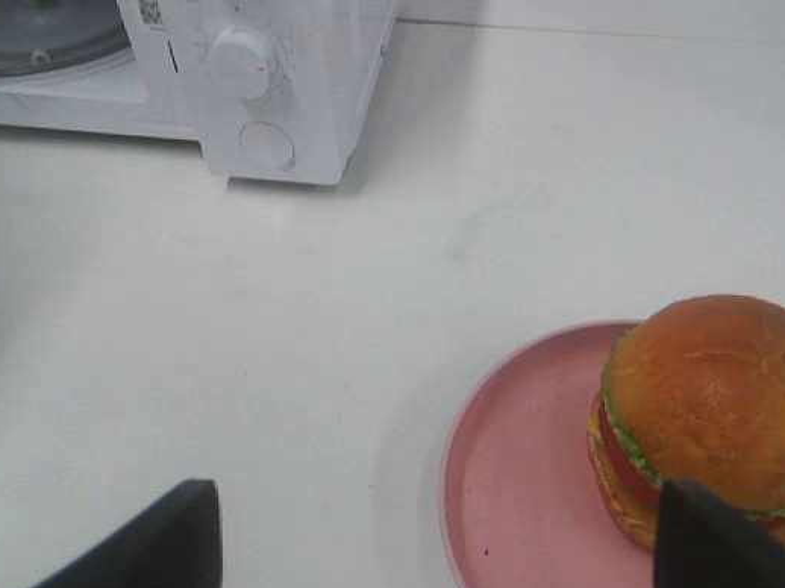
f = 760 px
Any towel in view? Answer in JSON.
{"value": false}
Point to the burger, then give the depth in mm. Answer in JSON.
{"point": [728, 417], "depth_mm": 285}
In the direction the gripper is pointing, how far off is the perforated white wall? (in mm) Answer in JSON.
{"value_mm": null}
